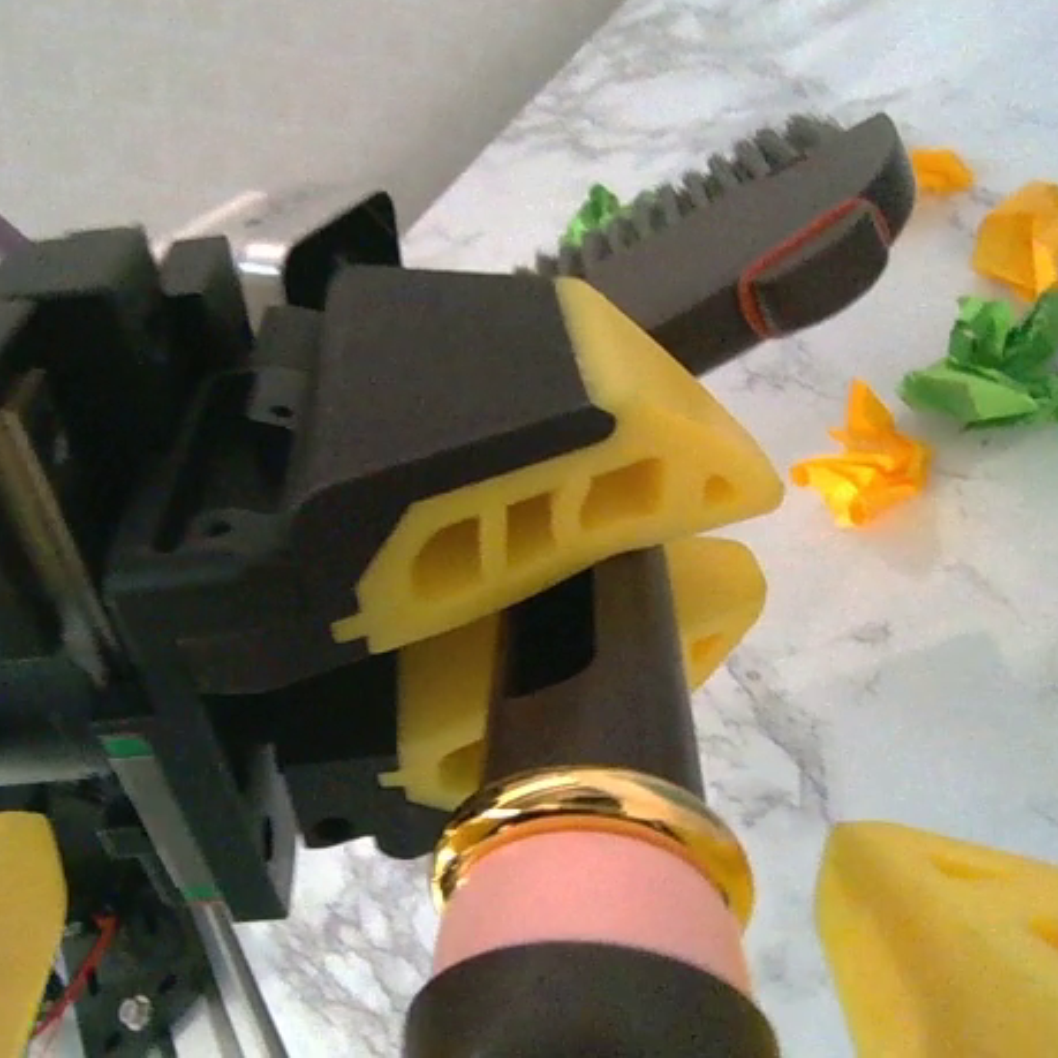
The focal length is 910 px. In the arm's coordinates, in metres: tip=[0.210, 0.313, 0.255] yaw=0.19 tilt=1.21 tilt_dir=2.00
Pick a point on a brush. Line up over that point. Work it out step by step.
Brush: at (584, 667)
Going straight down, the gripper lands: below the picture
Error right in the picture ≈ 0.018 m
Error up in the picture ≈ 0.018 m
Picture right, in the arm's axes = (cos(yaw), sin(yaw)) = (cos(0.19), sin(0.19)) = (0.982, 0.189)
Picture up, in the arm's axes = (-sin(yaw), cos(yaw)) = (-0.189, 0.982)
Move = error right × picture right + error up × picture up = 0.018 × (0.982, 0.189) + 0.018 × (-0.189, 0.982) = (0.014, 0.021) m
Goal = tip + move = (0.210, 0.313) + (0.014, 0.021) = (0.224, 0.334) m
Length of the move = √(0.014² + 0.021²) = 0.025 m
Already lined up (within 0.02 m)? 0.025 ≥ 0.02, so no
